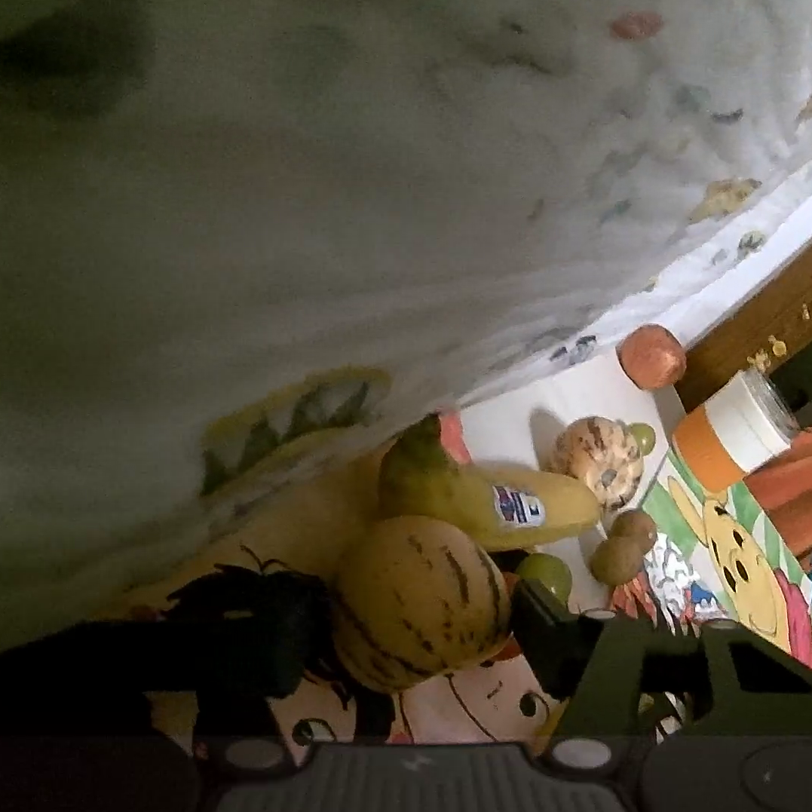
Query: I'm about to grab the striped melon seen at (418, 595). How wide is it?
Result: 46 millimeters
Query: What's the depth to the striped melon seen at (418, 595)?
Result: 135 millimeters
